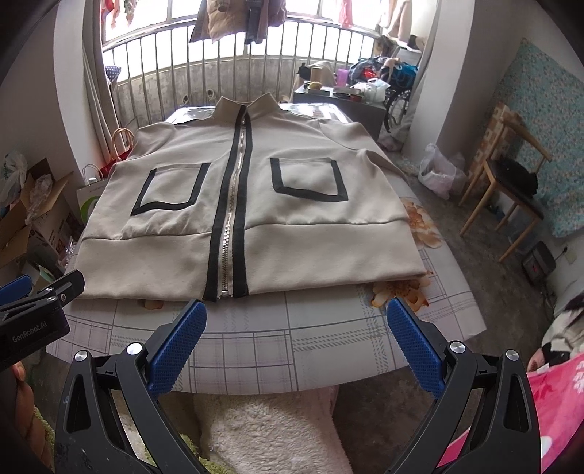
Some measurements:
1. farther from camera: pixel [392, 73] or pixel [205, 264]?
pixel [392, 73]
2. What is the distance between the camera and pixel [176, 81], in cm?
147.9cm
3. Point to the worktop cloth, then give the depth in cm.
[292, 350], 19.2cm
